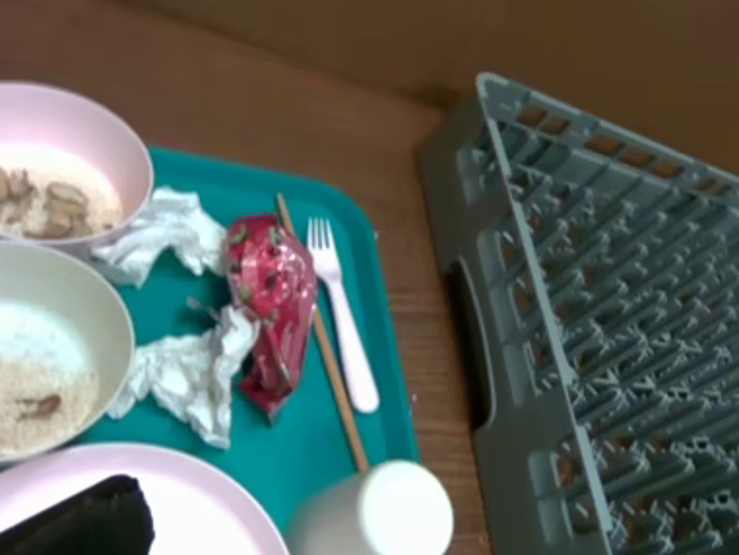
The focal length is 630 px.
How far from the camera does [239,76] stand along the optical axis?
0.577 meters

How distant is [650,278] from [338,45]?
0.406 meters

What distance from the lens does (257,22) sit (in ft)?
1.951

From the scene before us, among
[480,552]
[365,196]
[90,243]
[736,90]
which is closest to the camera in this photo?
[90,243]

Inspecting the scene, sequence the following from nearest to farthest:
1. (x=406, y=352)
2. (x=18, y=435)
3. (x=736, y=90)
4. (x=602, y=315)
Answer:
(x=18, y=435) → (x=406, y=352) → (x=602, y=315) → (x=736, y=90)

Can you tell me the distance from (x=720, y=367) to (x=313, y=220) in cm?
45.8

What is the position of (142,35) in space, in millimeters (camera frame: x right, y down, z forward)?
(-185, -200, 550)

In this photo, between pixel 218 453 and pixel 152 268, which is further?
pixel 152 268

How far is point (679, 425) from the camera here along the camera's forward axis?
1.784 feet

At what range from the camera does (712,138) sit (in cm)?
79.8

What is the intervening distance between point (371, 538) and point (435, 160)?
1.252 ft

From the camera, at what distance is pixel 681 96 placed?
0.726 metres

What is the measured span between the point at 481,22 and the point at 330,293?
33.1 centimetres

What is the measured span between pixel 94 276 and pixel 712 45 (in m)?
0.664

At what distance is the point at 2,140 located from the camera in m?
0.408

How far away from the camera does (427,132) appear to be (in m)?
0.664

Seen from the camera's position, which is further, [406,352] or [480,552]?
[406,352]

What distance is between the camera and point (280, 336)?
15.42 inches

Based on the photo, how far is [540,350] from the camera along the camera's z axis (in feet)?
1.451

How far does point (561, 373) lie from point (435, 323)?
13.7 centimetres

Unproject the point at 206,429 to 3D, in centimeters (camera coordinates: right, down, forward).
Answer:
(-8.9, 8.5, 36.4)

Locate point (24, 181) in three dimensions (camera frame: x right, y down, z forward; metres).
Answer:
(-0.205, -0.057, 0.406)

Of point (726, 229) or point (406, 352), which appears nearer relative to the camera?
point (406, 352)
